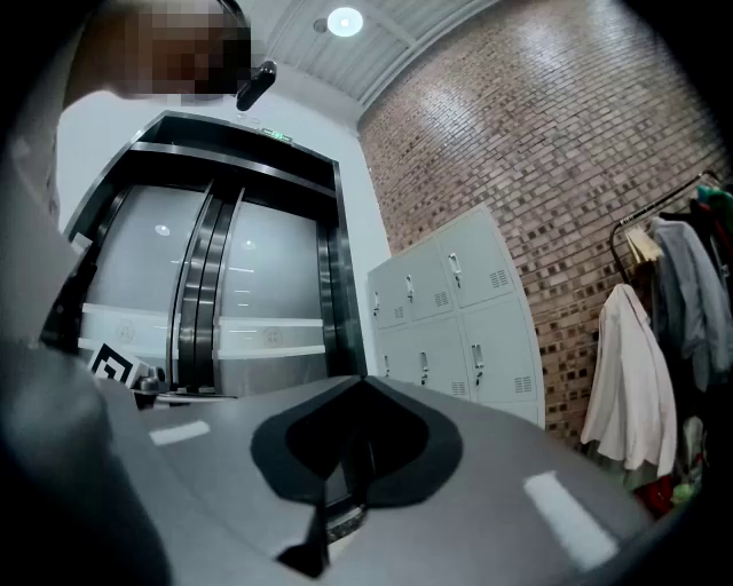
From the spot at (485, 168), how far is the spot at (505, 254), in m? 0.867 m.
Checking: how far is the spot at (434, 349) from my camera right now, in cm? 80.6 cm.
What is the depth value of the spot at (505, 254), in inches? 22.3 in.
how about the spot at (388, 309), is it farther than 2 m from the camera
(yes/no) No.
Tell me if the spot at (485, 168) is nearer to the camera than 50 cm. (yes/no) No.
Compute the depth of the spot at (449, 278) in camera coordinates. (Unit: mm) 773 mm.
